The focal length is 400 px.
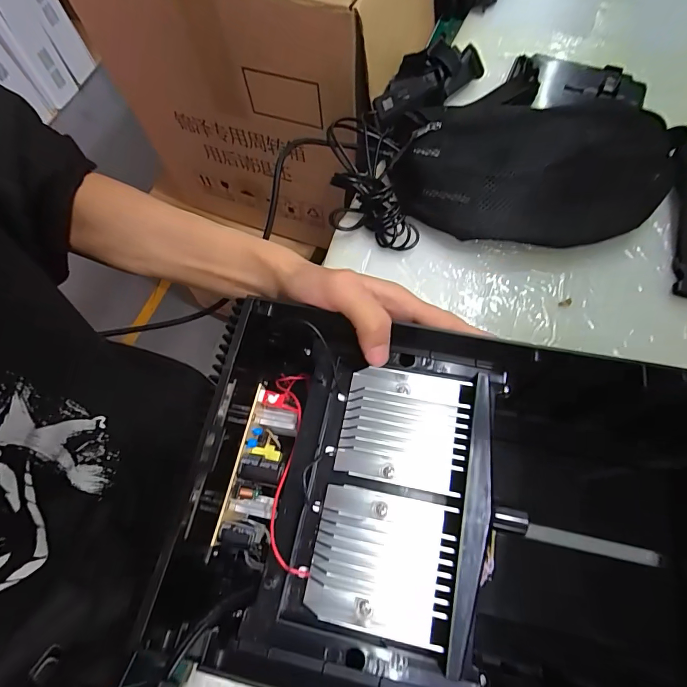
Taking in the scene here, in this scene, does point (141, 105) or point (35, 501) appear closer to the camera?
point (35, 501)

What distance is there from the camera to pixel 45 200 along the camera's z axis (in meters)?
0.290

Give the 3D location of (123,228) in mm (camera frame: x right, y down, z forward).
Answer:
(-169, -88, 310)

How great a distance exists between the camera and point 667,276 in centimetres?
39.5

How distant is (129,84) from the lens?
2.021ft

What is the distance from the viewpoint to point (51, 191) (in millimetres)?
296

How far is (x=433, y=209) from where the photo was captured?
0.425 m

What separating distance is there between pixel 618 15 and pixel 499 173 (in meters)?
0.406

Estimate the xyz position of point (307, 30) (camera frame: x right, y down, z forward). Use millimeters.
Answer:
(-38, -333, 439)

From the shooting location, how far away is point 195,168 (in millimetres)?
722

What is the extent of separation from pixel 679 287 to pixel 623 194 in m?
0.102

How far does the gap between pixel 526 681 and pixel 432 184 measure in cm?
42.2

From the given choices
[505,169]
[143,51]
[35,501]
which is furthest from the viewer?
[143,51]

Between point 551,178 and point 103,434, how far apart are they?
45.8 centimetres

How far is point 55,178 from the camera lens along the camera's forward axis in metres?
0.299

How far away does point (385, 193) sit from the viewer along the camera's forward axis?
40.3 centimetres

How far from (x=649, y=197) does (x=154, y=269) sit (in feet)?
1.515

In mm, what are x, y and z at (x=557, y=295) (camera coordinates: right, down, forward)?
(209, -46, 393)

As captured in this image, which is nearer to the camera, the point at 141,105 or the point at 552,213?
the point at 552,213

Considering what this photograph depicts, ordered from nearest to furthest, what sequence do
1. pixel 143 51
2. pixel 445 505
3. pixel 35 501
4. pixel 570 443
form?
pixel 445 505 < pixel 35 501 < pixel 570 443 < pixel 143 51

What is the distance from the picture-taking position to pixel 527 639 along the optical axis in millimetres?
274

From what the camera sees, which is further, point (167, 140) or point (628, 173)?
point (167, 140)

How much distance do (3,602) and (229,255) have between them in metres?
0.270
